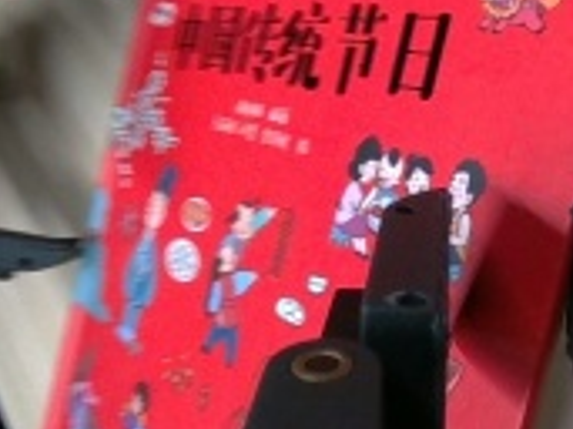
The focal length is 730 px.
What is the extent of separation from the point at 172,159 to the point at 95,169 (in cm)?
6.3

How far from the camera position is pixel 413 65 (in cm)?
12.7

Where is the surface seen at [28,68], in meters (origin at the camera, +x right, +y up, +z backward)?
(-0.097, 0.057, -0.308)

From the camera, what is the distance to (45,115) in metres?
0.292

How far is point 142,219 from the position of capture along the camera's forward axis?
0.217m

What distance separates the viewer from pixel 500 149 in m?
0.104

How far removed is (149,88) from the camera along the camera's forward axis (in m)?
0.223

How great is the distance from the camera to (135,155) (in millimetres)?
224

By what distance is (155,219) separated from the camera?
210mm

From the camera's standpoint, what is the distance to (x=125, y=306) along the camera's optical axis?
0.217 meters

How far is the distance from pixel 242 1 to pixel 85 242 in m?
0.095

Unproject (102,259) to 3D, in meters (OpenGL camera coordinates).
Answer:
(-0.052, -0.013, -0.231)

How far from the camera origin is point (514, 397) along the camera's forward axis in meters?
0.094

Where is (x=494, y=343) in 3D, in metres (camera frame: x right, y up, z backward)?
(0.029, -0.018, -0.098)
